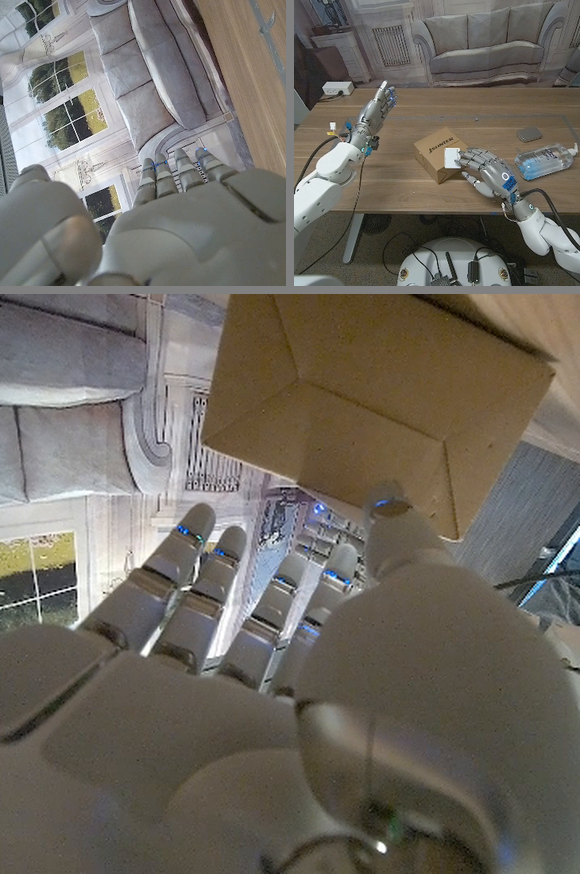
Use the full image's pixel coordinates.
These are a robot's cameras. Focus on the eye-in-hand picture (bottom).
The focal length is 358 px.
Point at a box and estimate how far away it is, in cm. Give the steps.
Pixel: (366, 391)
Edges: (222, 333), (510, 456)
Size in pixels = √((510 − 222)² + (456 − 333)²) = 313 px
Real size ≈ 14.5 cm
Depth = focal length × real size ÷ size in pixels = 358 × 14.5 ÷ 313 = 16.6 cm
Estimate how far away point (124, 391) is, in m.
0.626
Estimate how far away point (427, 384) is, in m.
0.163
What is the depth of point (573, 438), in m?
0.361
